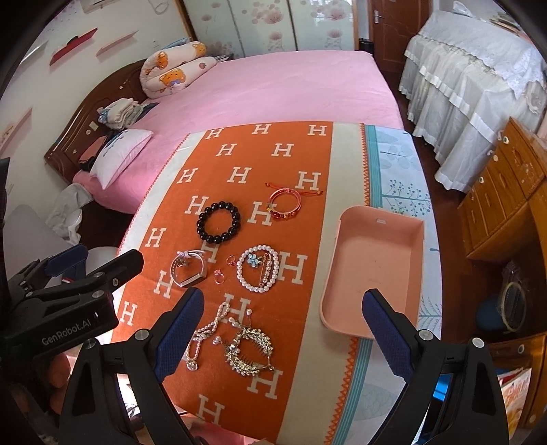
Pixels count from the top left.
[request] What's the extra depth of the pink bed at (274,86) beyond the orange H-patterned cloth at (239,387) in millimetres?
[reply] 833
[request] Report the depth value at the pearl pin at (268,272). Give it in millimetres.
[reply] 368
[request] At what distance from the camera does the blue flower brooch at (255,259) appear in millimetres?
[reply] 373
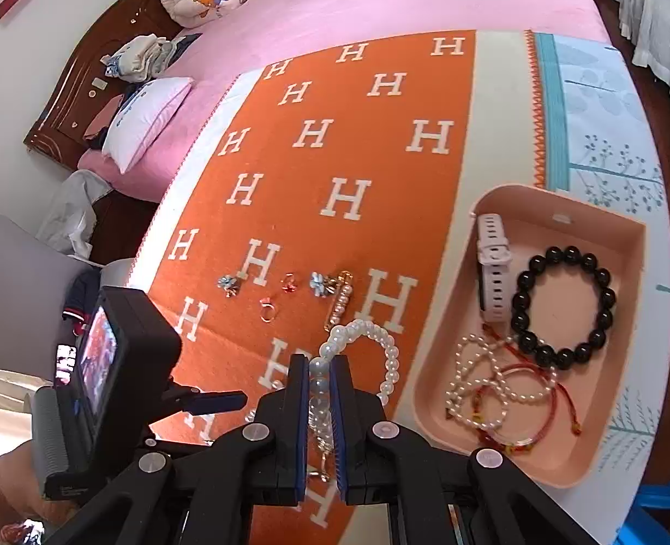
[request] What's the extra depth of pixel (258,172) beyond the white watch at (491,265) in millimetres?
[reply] 264
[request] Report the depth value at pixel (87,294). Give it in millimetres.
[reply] 1006
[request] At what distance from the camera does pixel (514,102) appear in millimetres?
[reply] 329
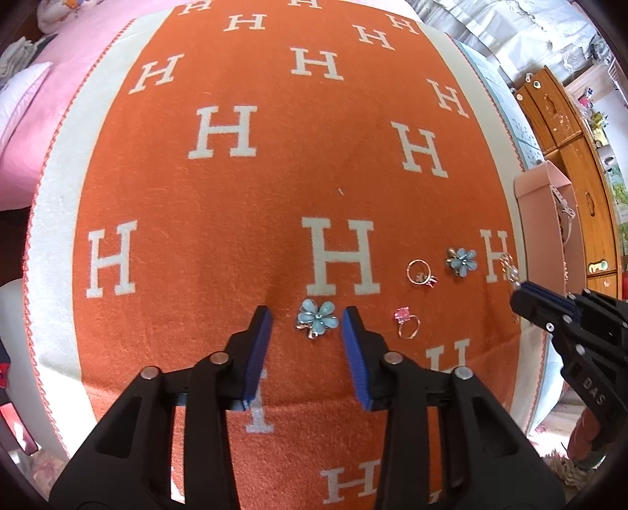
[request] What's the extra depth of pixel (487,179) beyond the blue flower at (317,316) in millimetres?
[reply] 59
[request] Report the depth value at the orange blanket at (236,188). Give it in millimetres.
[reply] 144
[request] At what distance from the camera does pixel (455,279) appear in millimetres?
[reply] 164
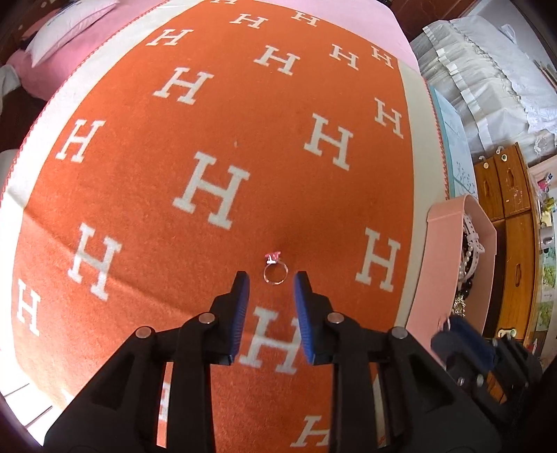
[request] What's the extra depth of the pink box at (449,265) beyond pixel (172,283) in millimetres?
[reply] 32
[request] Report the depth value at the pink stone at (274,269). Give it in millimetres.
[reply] 159
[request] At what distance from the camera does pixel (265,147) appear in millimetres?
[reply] 176
